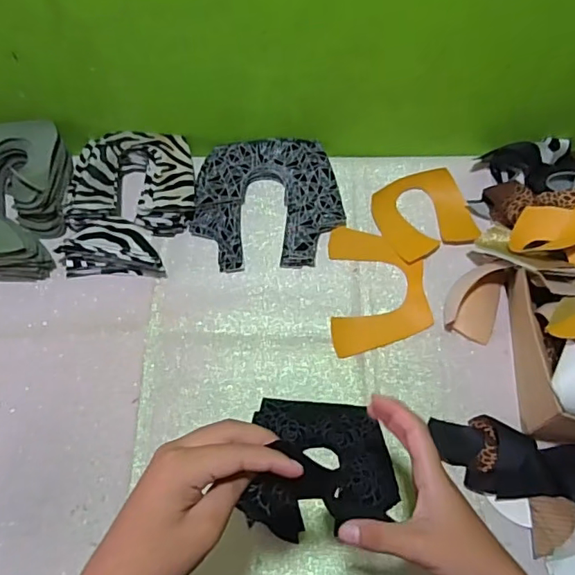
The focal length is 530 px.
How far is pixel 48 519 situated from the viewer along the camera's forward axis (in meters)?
0.57

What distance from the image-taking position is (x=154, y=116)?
73.0 cm

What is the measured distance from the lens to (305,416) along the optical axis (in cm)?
57.5

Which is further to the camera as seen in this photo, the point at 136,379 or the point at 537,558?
the point at 136,379

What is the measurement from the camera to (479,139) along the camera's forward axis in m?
0.73

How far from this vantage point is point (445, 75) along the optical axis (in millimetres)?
650

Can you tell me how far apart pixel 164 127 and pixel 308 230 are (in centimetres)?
26.1

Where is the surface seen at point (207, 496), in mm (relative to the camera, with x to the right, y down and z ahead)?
(-46, 121, 308)

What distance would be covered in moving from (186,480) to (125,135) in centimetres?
56.7

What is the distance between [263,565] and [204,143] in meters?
0.55

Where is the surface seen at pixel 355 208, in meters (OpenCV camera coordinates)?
(0.094, -0.109, 0.728)

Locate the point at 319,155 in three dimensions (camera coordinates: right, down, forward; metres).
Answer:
(0.044, -0.182, 0.732)

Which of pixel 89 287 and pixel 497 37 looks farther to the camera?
pixel 89 287

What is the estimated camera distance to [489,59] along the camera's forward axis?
2.049ft

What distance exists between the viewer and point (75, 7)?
579 millimetres

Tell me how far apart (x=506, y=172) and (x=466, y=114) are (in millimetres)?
102

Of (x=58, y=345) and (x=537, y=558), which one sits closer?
(x=537, y=558)

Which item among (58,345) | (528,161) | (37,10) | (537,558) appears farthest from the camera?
(528,161)

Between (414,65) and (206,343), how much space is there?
42.0 centimetres

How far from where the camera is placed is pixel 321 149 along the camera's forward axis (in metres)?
0.73

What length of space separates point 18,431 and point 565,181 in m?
0.73

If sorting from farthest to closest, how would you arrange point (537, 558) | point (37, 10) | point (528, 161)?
point (528, 161) → point (37, 10) → point (537, 558)

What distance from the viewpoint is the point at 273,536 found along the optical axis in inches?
21.40
